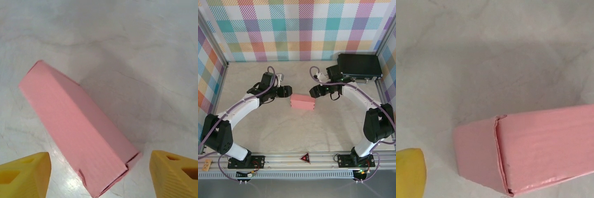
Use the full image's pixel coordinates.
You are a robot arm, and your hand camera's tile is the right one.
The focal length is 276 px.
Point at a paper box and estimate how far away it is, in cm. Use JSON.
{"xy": [569, 139], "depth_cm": 16.6}
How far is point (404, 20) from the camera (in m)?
0.246
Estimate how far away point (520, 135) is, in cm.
15.4
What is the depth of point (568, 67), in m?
0.309
